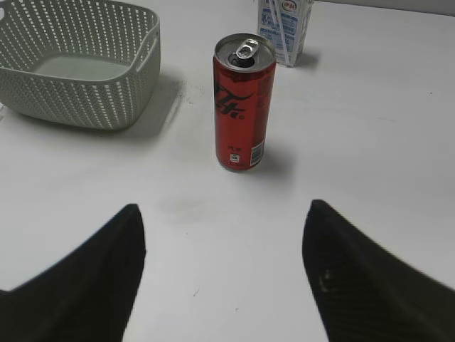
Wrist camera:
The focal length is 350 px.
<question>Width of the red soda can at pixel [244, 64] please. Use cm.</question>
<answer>Something like 5.1 centimetres.</answer>
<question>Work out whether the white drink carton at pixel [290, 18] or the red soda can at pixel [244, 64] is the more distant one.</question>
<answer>The white drink carton lies farther out.</answer>
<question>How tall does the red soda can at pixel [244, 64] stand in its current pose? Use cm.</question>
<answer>It stands 14.6 centimetres high.</answer>
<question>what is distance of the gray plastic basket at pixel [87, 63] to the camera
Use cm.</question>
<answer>I'd estimate 51.1 centimetres.</answer>
